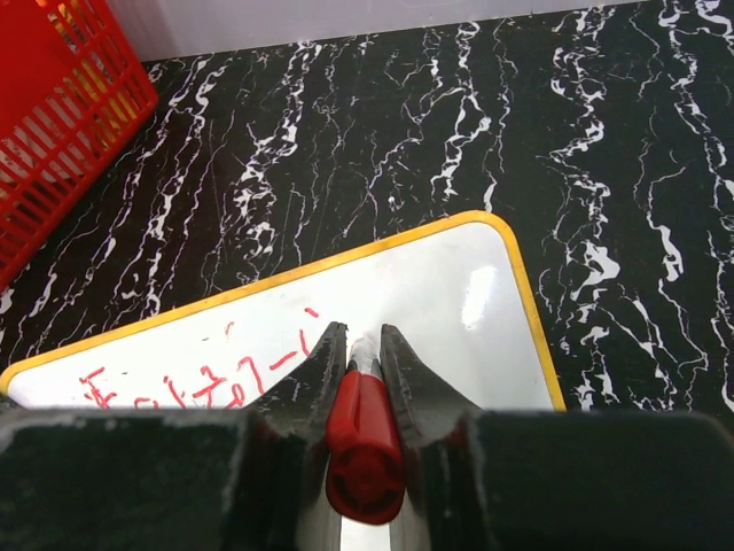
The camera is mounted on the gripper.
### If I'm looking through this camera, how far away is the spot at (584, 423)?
34 millimetres

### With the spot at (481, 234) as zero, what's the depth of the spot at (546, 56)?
273 millimetres

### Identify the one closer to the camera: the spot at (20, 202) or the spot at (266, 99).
the spot at (20, 202)

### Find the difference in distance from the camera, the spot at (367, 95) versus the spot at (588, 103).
77 millimetres

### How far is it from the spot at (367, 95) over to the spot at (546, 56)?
206 millimetres

